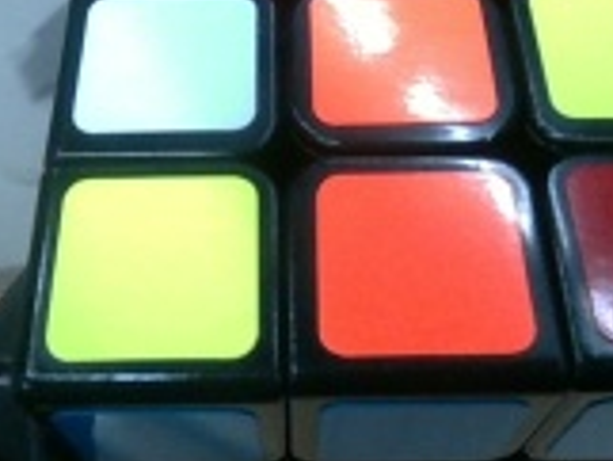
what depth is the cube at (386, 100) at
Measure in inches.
Roughly 3.0 inches
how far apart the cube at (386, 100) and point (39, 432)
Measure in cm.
Roughly 4.2 centimeters
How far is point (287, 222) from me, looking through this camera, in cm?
Roughly 7.0 centimeters
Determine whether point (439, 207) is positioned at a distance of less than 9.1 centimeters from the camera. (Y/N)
Y
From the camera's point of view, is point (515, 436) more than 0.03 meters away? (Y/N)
Y
